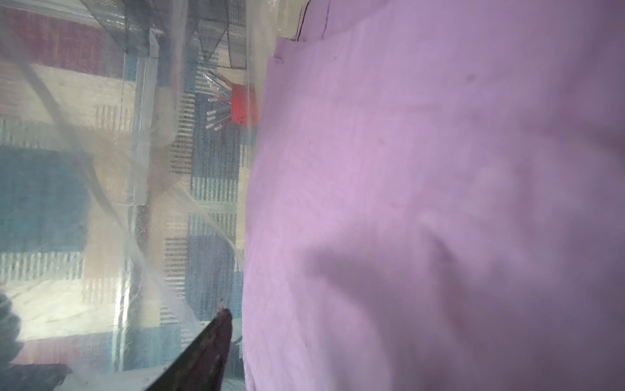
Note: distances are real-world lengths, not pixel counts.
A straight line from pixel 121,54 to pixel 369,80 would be 35.0 inches long.
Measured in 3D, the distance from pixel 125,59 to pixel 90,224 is 18.0 inches.
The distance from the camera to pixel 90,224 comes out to 24.2 inches.
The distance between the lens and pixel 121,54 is 25.5 inches.
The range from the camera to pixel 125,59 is 25.5 inches.
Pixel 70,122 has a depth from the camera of 24.0 inches.
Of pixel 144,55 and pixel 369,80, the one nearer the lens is pixel 369,80.
